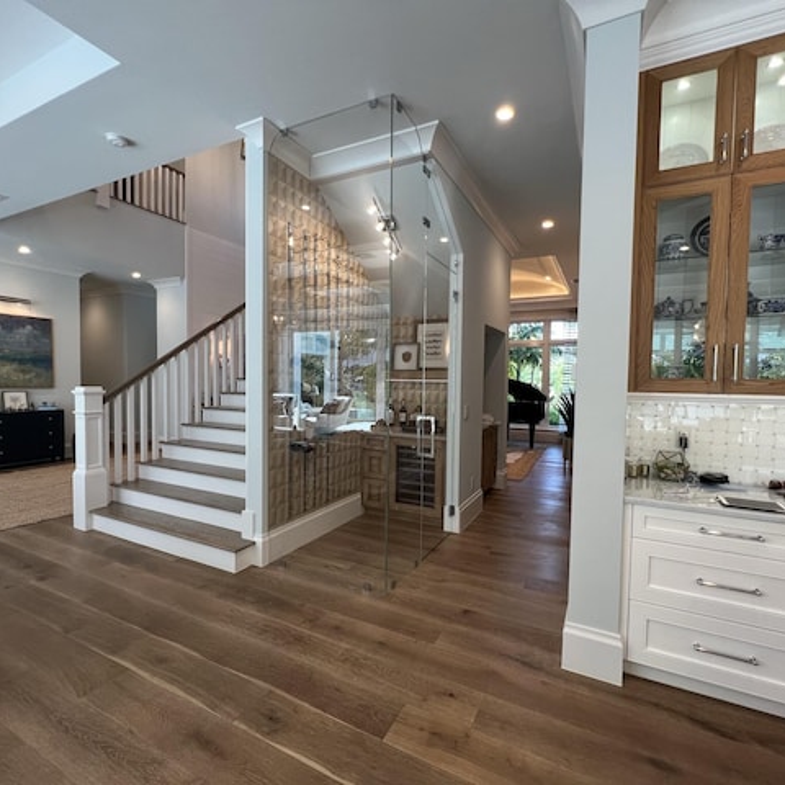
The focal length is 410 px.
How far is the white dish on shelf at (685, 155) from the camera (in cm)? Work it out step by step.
Endpoints: (658, 159), (709, 151)
True size ≈ 24.8 cm
Apparent size = √((709 − 658)² + (159 − 151)²) = 52 px
Depth = focal length × true size / apparent size = 410 × 24.8 / 52 = 195.5 cm
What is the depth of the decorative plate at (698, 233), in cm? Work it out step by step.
Endpoints: (706, 215), (704, 256)
True size ≈ 19.8 cm
Apparent size = √((706 − 704)² + (256 − 215)²) = 41 px
Depth = focal length × true size / apparent size = 410 × 19.8 / 41 = 198.0 cm
